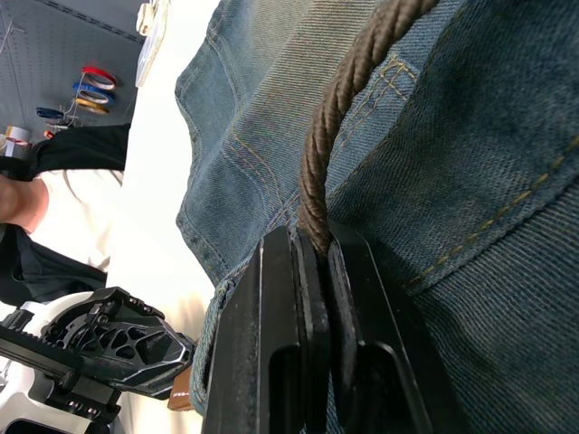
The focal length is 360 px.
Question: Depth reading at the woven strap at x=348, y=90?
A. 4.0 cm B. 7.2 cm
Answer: B

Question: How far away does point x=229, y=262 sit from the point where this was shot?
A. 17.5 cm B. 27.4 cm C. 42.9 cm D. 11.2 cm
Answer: A

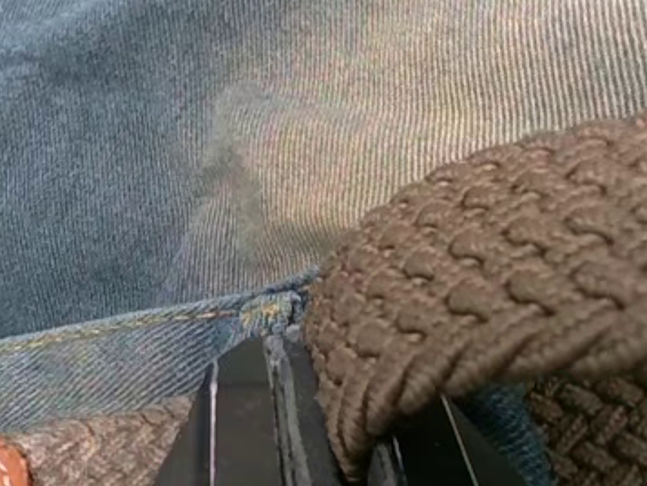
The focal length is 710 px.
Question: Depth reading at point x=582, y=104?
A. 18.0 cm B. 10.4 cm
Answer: B

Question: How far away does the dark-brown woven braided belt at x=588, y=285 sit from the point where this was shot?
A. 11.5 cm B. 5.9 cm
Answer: B

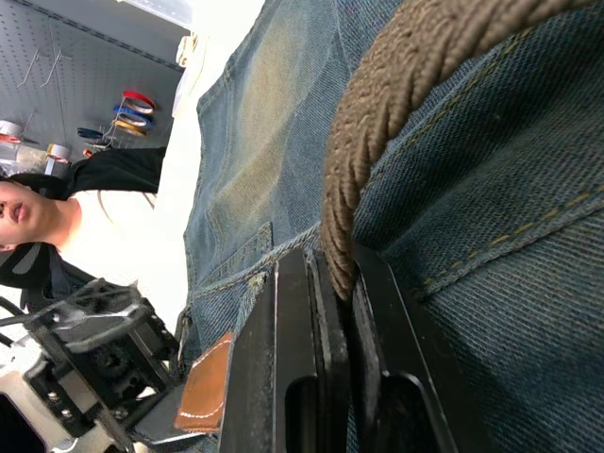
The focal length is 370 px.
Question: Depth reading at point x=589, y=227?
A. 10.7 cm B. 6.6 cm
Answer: B

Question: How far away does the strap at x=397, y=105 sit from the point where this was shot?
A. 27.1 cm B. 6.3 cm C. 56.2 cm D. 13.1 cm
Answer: B

